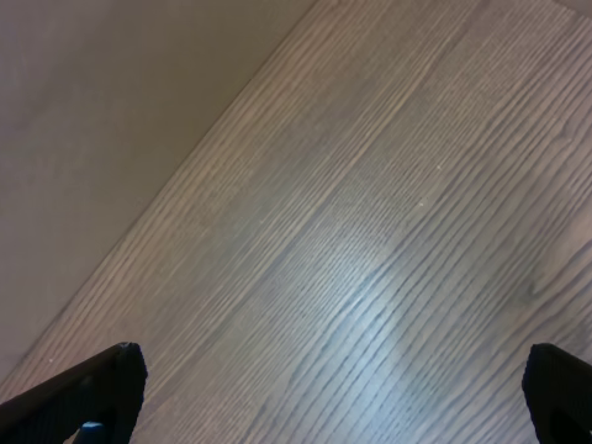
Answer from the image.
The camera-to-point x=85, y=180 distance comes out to 40.5 cm.
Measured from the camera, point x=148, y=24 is 34.9 cm away.
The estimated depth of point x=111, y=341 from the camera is 46.6 cm.
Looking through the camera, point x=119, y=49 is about 34.5 cm away.
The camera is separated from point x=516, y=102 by 37.7 cm.
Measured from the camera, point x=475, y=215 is 36.8 cm away.
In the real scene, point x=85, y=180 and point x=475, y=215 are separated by 37.8 cm, point to point.
